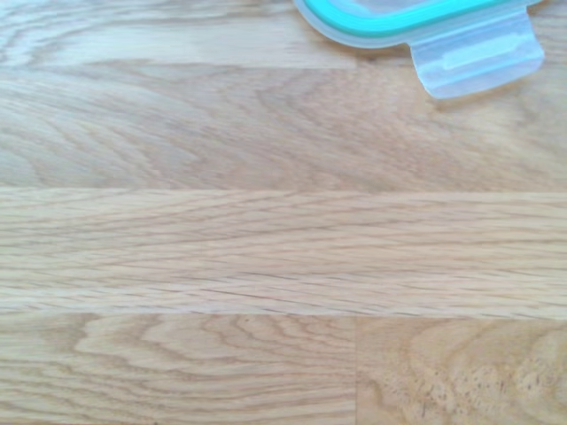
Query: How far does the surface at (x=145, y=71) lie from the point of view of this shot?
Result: Estimated at 8.6 inches.
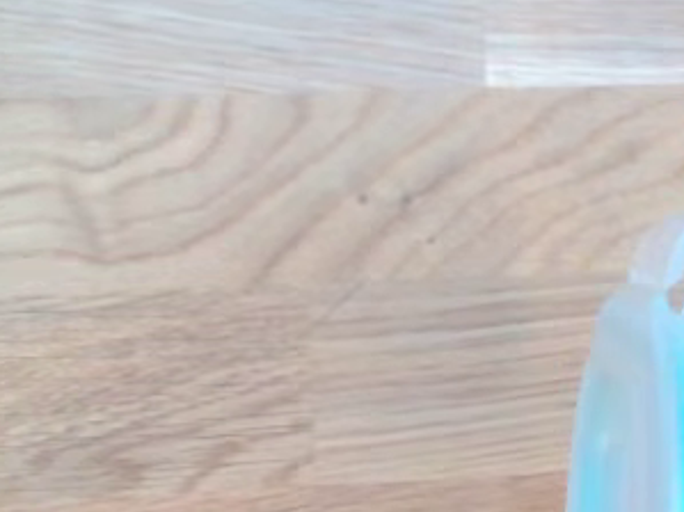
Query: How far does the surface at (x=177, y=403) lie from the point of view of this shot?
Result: Estimated at 13.6 inches.
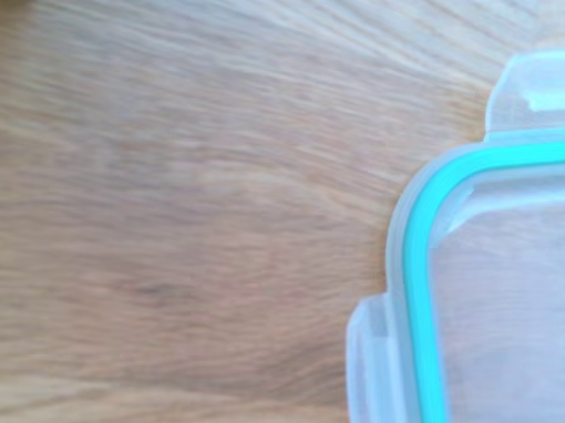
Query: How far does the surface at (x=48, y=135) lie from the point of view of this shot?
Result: Estimated at 6.4 inches.
